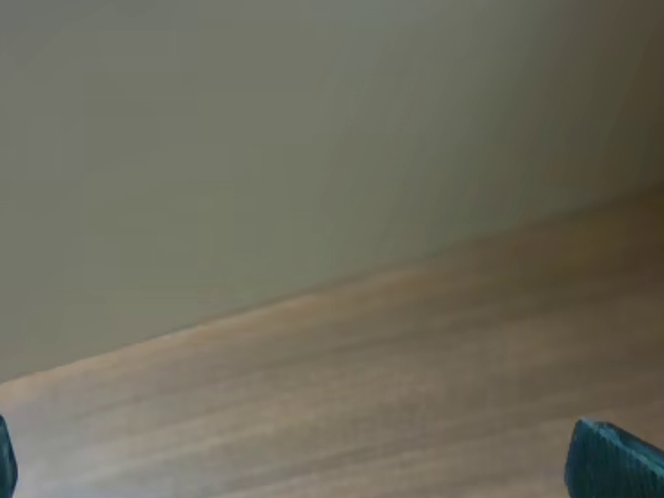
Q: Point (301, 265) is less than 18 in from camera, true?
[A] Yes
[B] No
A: [B] No
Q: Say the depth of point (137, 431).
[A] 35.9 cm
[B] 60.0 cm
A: [B] 60.0 cm
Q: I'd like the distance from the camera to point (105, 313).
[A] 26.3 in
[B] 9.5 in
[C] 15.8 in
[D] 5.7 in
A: [A] 26.3 in
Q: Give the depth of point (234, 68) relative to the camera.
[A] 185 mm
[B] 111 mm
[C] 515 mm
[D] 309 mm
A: [C] 515 mm
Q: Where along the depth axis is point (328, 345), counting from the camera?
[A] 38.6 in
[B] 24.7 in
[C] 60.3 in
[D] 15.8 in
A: [B] 24.7 in
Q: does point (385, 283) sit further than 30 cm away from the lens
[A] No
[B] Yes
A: [B] Yes
